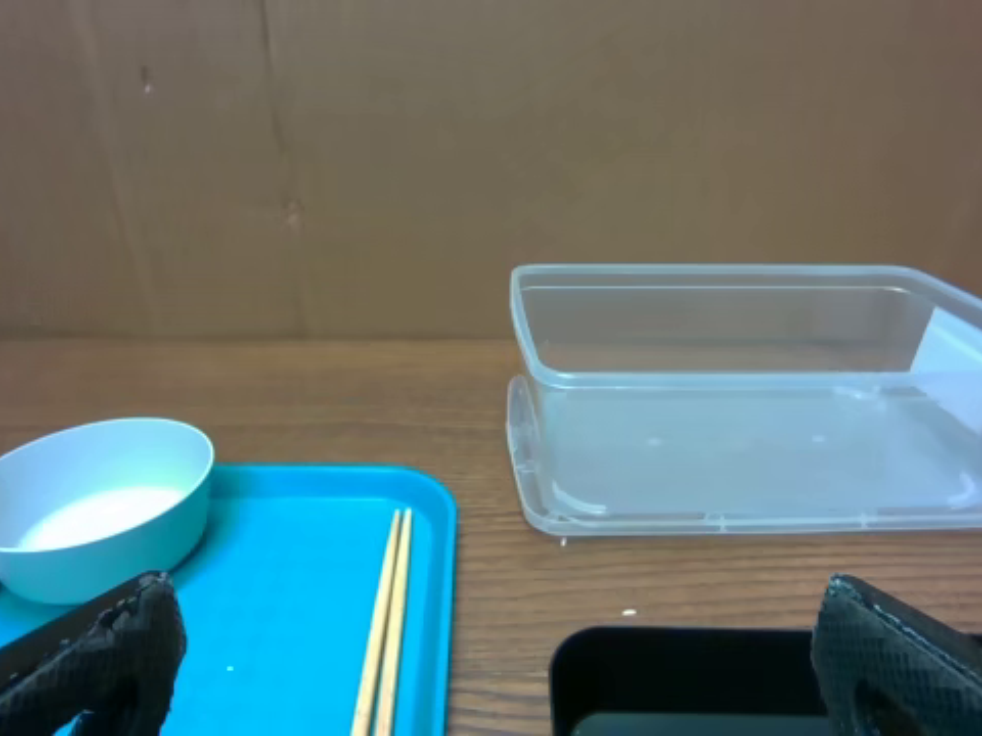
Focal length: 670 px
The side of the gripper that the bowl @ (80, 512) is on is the left.
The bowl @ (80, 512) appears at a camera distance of 38.6 centimetres.
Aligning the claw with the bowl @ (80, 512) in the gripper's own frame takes 24.5 centimetres left and 16.8 centimetres down.
